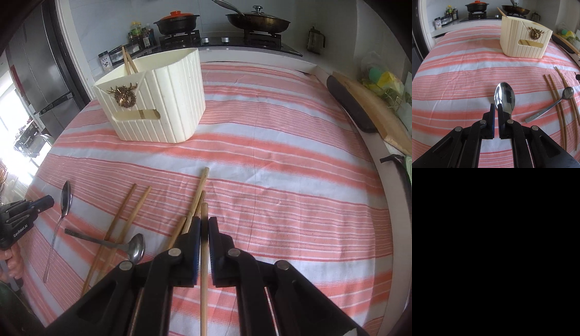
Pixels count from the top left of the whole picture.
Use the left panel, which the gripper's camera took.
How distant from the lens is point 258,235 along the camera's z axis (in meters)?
0.156

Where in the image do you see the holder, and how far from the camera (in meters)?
[157, 103], 0.183 meters

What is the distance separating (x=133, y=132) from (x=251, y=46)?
60.8cm

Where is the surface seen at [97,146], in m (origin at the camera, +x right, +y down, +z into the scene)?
(-0.224, -0.069, 0.276)

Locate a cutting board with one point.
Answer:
(367, 109)

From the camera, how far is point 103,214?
18.9 centimetres

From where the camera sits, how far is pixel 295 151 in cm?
20.8

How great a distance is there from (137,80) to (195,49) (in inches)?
4.75

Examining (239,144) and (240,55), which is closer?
(239,144)

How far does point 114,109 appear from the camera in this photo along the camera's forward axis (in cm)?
20.4

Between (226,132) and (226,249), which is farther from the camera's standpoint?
(226,132)

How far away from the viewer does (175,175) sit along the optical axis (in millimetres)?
211

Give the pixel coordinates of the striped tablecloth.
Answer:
(283, 196)

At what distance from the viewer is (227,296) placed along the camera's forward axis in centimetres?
12.5

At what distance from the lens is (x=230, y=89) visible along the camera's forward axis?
329 millimetres

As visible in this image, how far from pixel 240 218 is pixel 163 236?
0.294ft

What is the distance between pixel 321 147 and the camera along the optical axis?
8.21 inches

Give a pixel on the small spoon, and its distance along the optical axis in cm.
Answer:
(113, 243), 16.3 cm

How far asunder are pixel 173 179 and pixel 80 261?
7.32 inches

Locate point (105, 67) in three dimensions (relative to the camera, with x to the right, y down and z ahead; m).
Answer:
(-0.519, -0.588, 0.562)

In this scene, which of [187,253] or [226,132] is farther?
[226,132]
